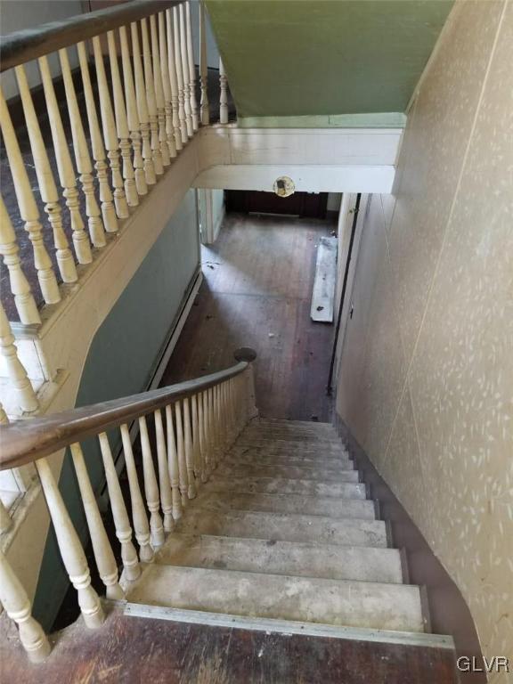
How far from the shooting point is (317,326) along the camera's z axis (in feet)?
20.2

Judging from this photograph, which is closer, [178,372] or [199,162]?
[199,162]

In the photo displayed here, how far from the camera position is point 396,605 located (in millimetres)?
1358

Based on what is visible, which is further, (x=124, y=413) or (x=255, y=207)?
(x=255, y=207)

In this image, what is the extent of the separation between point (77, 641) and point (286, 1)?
7.73 feet

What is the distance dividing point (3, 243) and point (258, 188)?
2270 mm

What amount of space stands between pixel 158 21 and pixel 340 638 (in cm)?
264

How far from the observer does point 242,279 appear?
703cm

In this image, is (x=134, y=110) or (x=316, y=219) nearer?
(x=134, y=110)

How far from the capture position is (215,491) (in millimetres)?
2357

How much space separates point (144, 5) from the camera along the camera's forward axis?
179cm

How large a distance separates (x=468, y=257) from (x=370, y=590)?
103 centimetres

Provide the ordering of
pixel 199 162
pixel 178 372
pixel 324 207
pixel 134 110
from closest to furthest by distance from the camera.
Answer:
1. pixel 134 110
2. pixel 199 162
3. pixel 178 372
4. pixel 324 207

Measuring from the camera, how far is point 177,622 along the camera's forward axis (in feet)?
3.96

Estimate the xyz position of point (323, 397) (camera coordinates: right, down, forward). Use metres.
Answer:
(0.77, 0.64, 5.26)

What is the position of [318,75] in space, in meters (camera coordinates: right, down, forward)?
(0.33, -1.42, 2.45)

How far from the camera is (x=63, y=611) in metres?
3.08

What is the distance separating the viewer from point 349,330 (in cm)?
443

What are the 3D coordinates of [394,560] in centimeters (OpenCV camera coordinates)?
(49, 78, 164)

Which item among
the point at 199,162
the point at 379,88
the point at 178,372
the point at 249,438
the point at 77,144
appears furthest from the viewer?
the point at 178,372

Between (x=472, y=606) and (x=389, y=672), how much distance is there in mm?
265

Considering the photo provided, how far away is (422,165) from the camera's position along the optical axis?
2.10 m

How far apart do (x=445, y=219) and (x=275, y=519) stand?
1.41 metres
